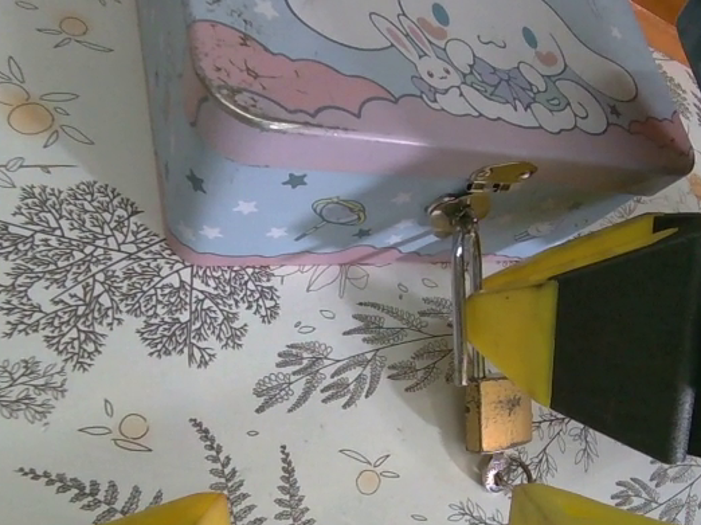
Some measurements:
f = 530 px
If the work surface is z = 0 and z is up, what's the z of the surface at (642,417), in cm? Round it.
7 centimeters.
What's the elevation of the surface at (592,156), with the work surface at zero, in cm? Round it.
7 centimeters.
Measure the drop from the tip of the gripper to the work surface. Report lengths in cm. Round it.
7 centimeters.
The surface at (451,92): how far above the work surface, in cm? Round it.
7 centimeters.
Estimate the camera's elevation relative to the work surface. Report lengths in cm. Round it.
16 centimeters.
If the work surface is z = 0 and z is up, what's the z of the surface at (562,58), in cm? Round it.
7 centimeters.
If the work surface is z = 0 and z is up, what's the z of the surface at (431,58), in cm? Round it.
7 centimeters.
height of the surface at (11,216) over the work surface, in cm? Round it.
0 centimeters.
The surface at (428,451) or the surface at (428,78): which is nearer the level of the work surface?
The surface at (428,451).
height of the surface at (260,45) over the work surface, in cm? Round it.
7 centimeters.
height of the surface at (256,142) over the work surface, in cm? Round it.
7 centimeters.
